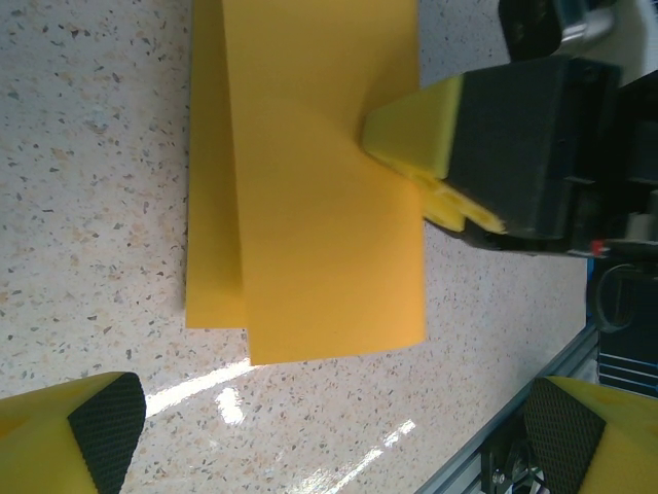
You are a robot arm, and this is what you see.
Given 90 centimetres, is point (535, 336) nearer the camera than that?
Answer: Yes.
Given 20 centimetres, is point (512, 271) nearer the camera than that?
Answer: No.
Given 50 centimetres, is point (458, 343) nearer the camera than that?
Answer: Yes.
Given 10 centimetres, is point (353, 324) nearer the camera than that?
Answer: No.
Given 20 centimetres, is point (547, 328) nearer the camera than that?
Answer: No.
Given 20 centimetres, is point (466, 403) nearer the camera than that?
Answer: No.
